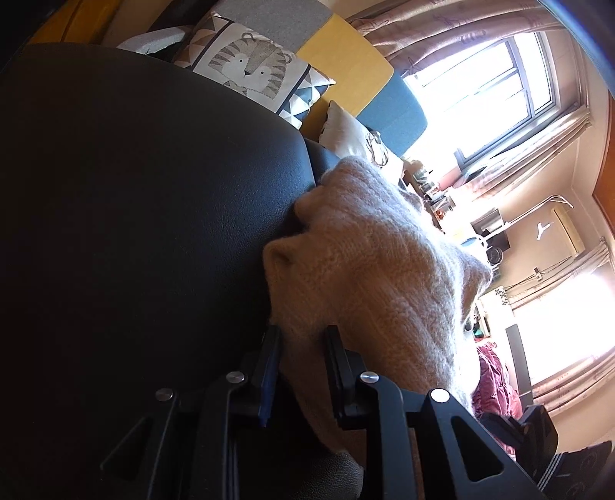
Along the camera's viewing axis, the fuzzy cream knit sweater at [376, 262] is 13.1 cm out.
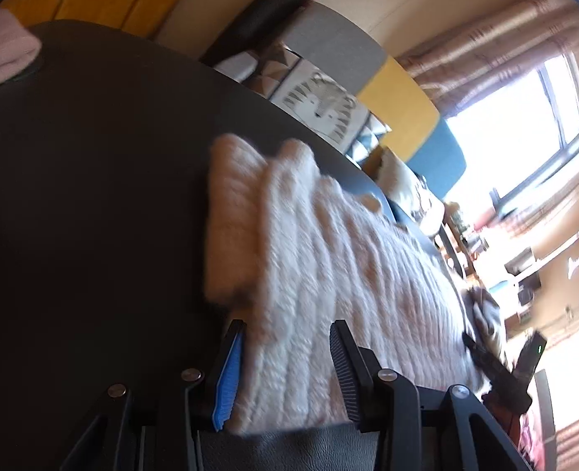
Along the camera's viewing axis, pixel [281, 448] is 11.1 cm out.
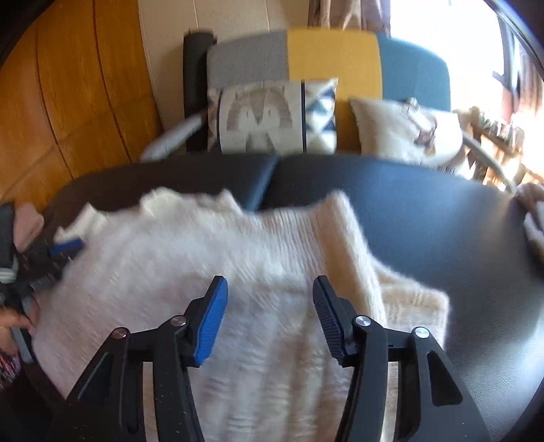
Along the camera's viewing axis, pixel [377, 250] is 17.5 cm out.
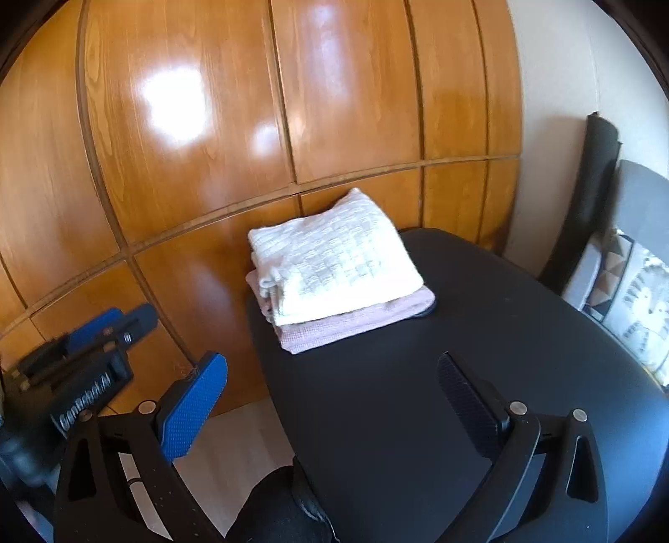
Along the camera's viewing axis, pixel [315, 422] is 29.2 cm out.
